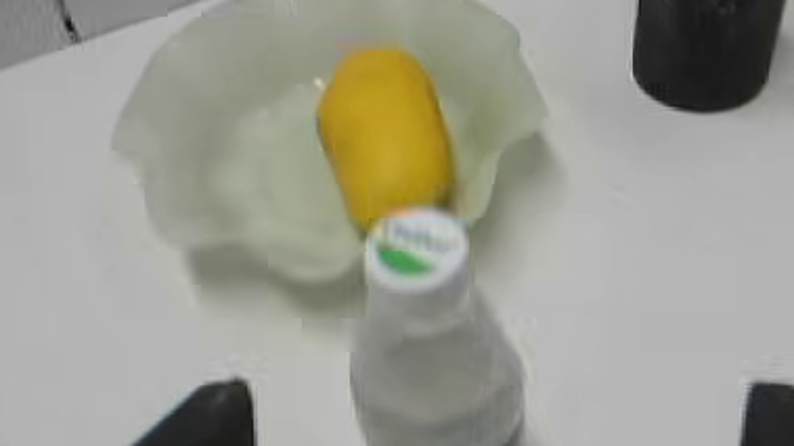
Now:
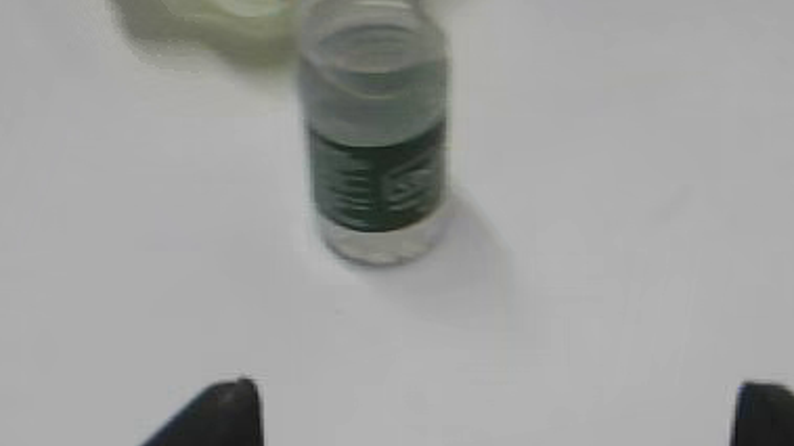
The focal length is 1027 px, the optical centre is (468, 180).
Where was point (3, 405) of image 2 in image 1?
out of view
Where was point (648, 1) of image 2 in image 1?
[742, 196]
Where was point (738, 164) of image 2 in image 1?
out of view
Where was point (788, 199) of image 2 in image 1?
out of view
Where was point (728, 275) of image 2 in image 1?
out of view
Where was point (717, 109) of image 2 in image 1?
out of view
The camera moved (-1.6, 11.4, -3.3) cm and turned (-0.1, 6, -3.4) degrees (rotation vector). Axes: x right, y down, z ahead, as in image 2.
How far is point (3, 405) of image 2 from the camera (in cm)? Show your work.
In image 1: out of view, so can't triangulate
Depth by eye ≈ 38.4 cm
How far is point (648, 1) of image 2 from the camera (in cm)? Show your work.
In image 1: (742, 196)
Lens distortion: small
Corrected for the turn = (742, 196) rotated by (0.1, -6, 3.4) degrees = (628, 207)
Shift in y = 207 - 1 = 206 px
Pixels from centre = 207 - 180 = 27 px
Depth = (focal length · move down - pixels from centre · move ahead) / shift = (1027 · 11.4 - 27 · (-3.3)) / 206 = (11707.8 - (-89.1)) / 206 = 11796.9 / 206 = 57.3 cm
